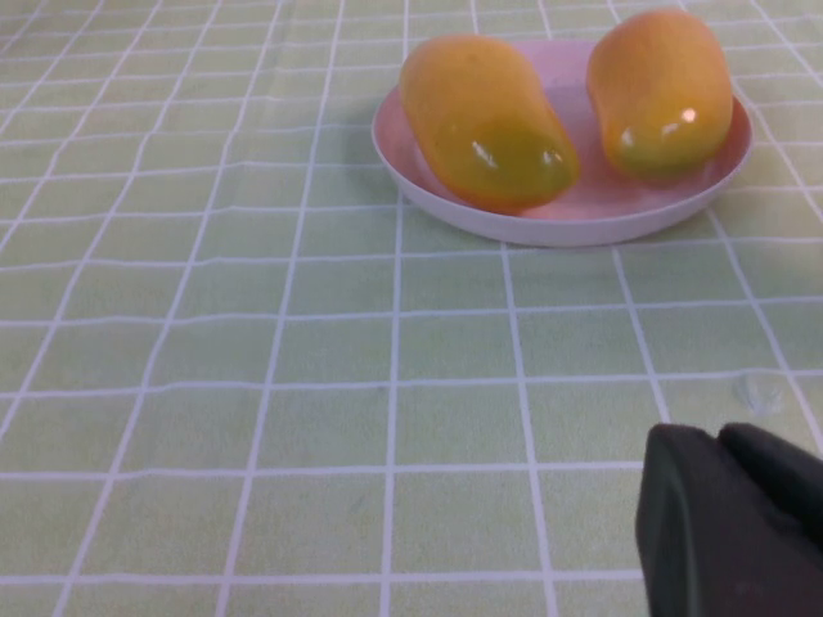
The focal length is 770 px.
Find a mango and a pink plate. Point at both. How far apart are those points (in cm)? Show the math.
Mango: at (495, 144), depth ≈ 33.4 cm
Pink plate: at (607, 208), depth ≈ 36.7 cm
Difference across the image ≈ 6.1 cm
Depth difference = 36.7 − 33.4 = 3.3 cm
Straight-line distance = √(difference across the image² + depth difference²) = √(6.1² + 3.3²) = 6.9 cm
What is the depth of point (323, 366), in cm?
30.4
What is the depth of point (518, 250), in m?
0.350
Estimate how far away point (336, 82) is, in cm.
49.5
